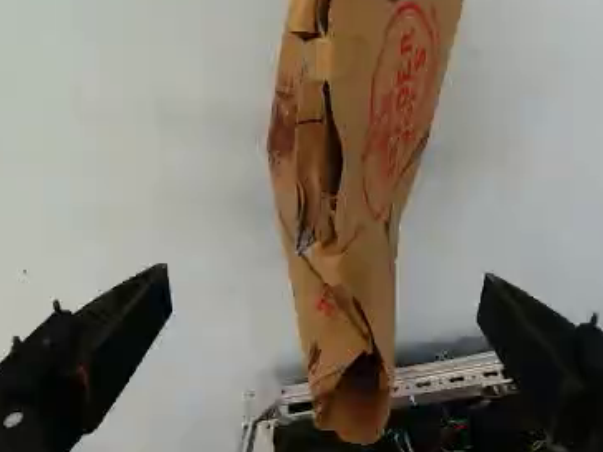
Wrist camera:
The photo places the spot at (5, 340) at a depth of 76 centimetres.
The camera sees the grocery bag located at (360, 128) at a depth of 24 centimetres.
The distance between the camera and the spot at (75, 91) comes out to 54 centimetres.
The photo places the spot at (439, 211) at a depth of 58 centimetres.
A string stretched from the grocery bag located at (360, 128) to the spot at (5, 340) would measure 82 centimetres.
